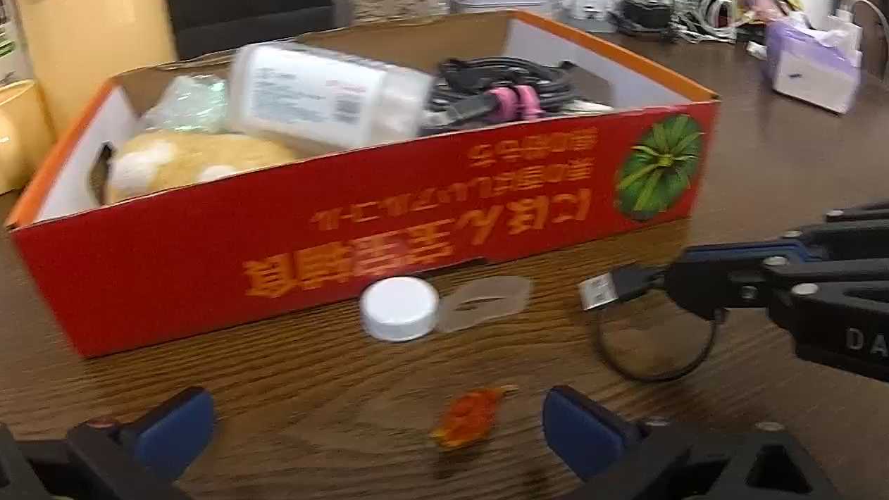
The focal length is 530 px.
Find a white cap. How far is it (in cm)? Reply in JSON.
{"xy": [401, 309], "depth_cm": 20.6}
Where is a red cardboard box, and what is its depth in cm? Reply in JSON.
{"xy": [383, 221], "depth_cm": 20.3}
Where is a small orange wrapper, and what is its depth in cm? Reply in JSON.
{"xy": [468, 418], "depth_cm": 15.8}
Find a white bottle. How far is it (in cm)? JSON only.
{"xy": [327, 94], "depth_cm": 20.4}
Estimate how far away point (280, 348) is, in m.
0.206
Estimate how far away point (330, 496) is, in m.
0.153
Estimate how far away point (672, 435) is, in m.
0.083
